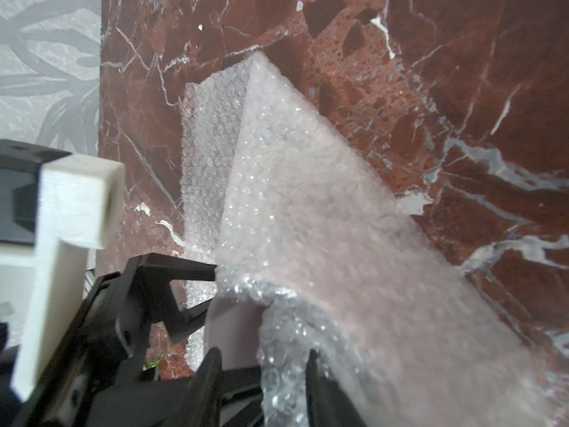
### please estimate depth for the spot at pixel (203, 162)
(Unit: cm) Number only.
25.6

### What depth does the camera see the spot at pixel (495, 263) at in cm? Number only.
12.7

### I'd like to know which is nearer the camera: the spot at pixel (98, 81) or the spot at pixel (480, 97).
spot at pixel (480, 97)

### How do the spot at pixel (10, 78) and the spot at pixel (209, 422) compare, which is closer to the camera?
spot at pixel (209, 422)

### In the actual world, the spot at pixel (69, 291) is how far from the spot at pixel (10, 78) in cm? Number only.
52.8

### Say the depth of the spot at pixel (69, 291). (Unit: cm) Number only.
10.4

